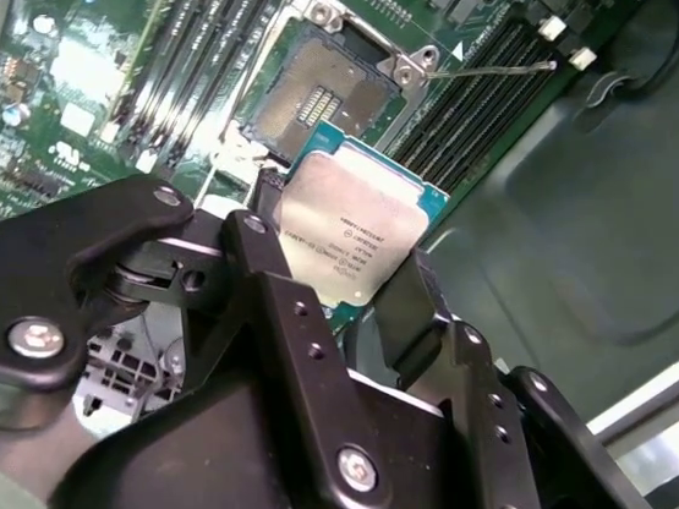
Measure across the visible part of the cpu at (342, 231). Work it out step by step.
Real size ≈ 4.3 cm
Edge pixels: (282, 193), (397, 266)
Size in the image = √((397 - 282)² + (266 - 193)²) = 136 px
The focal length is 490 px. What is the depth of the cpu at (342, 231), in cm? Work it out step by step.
Distance from the camera = focal length × real size / size in the image = 490 × 4.3 / 136 = 15.5 cm
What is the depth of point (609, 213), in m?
0.18
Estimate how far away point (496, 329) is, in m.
0.20
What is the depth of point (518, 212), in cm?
22.1
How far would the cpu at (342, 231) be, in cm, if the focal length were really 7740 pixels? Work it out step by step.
Distance from the camera = focal length × real size / size in the image = 7740 × 4.3 / 136 = 244.7 cm
